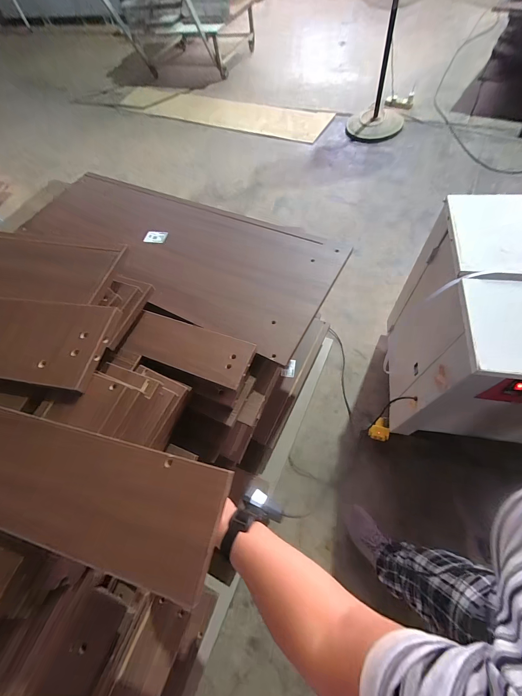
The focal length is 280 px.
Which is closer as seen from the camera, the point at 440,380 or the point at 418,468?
the point at 440,380

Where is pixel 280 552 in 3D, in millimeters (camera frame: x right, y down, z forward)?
(26, 271, 372)

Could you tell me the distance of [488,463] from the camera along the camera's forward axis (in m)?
1.052

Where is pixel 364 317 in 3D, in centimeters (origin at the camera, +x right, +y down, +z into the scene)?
(56.5, -16.5, 154.0)

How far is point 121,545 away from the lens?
307 mm

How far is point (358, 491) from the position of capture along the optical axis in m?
1.115

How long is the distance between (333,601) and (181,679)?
2.075 ft

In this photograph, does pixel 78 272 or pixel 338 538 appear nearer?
pixel 78 272

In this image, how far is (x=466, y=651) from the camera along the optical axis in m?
0.170

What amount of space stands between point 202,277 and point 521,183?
8.219ft

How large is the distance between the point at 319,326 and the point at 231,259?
0.384 meters

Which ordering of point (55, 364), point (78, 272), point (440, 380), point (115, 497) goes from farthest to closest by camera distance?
point (440, 380) > point (78, 272) > point (55, 364) > point (115, 497)

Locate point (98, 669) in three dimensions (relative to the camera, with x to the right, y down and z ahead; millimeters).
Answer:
(-263, 522, 456)

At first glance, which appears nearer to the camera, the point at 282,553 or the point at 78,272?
the point at 282,553

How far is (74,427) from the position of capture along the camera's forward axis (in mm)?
396

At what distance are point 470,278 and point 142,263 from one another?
32.11 inches

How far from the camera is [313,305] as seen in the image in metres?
0.609

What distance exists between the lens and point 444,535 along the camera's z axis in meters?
0.977

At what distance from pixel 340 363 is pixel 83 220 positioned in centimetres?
116.5

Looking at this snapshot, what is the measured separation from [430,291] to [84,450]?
101.3 cm

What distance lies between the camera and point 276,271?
0.668 metres

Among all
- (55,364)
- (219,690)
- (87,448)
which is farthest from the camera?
(219,690)

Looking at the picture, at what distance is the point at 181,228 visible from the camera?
793 millimetres
